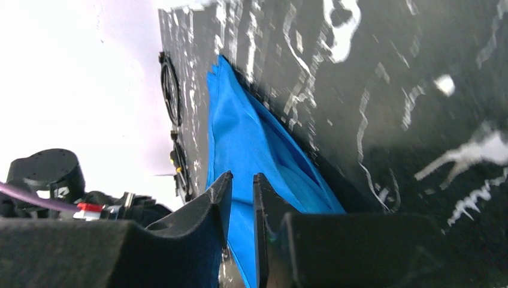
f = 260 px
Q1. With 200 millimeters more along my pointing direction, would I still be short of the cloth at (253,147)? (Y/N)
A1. N

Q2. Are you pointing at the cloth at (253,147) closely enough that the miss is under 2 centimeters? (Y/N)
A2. N

